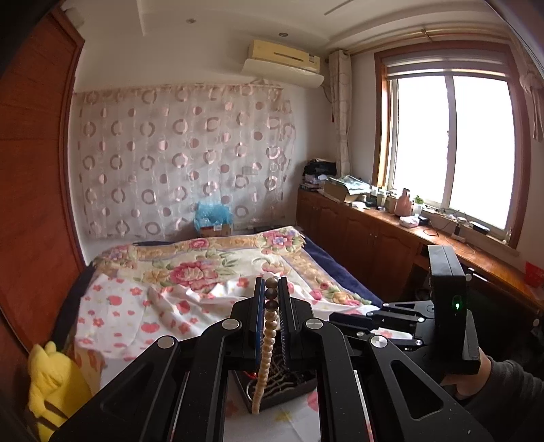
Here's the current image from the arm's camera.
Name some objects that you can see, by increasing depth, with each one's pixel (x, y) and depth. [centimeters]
- black tray: [283, 386]; 28.6 cm
- floral blanket: [135, 296]; 80.2 cm
- wooden cabinet: [381, 255]; 143.2 cm
- pink bottle: [403, 207]; 143.3 cm
- white air conditioner: [266, 60]; 152.6 cm
- patterned curtain: [148, 157]; 159.4 cm
- patterned curtain: [340, 69]; 165.3 cm
- cardboard box: [339, 192]; 180.3 cm
- cardboard box: [223, 230]; 192.4 cm
- blue plastic bag: [205, 215]; 200.8 cm

